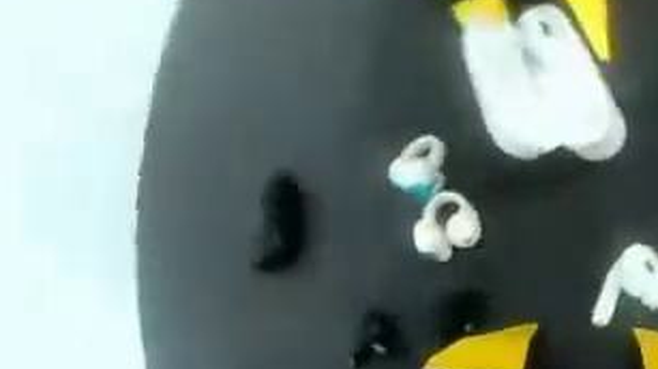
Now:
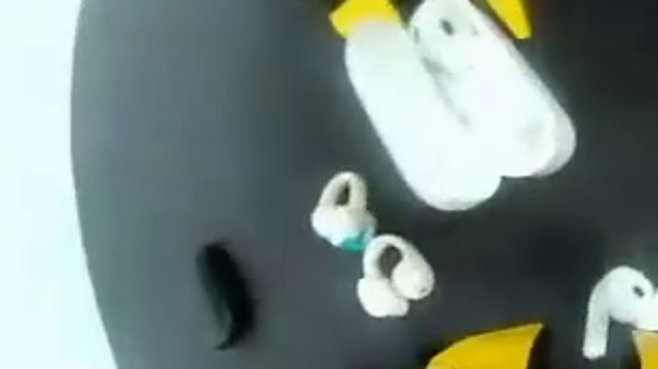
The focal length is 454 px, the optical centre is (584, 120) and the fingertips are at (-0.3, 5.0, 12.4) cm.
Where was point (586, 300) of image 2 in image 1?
[605, 270]
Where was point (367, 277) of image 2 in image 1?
[424, 222]
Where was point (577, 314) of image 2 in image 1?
[594, 283]
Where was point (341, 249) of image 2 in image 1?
[408, 195]
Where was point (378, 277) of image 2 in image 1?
[433, 224]
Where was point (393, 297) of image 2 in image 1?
[442, 242]
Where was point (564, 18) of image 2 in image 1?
[637, 48]
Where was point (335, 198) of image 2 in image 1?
[415, 153]
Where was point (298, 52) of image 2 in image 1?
[414, 28]
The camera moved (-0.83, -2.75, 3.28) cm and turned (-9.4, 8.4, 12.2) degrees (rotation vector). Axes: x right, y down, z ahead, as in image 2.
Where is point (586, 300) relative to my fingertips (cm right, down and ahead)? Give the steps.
Match in image 1: (605, 270)
Lens distortion: small
With the camera's turn undone = (605, 270) rotated by (9.4, -8.4, -12.2) degrees = (561, 191)
Parallax in y = 191 − 300 = -109 px
Pixels from centre = 191 − 120 = 71 px
Depth = (focal length × move down − pixels from centre × move ahead) / parallax = (454 × (-2.75) − 71 × 3.28) / (-109) = (-1248.5 − 232.88) / (-109) = -1481.38 / (-109) = 13.6 cm
Right of the camera ≈ 0.0 cm
Down from the camera ≈ 5.7 cm
From the fingertips = (right, down, depth) − fingertips = (0.0, 5.7, 13.6) − (-0.3, 5.0, 12.4) = (0.3, 0.7, 1.2) cm
Would closing now pinch that exact spot? maybe
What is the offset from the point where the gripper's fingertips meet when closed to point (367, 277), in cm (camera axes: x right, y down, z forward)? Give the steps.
Match in image 1: (424, 222)
Lens distortion: too large to triangulate
Depth ≈ 13.7 cm
Right of the camera ≈ -7.5 cm
Down from the camera ≈ 5.4 cm
From the fingertips = (right, down, depth) − fingertips = (-7.5, 5.4, 13.7) − (-0.3, 5.0, 12.4) = (-7.2, 0.4, 1.3) cm
Would closing now pinch that exact spot? no
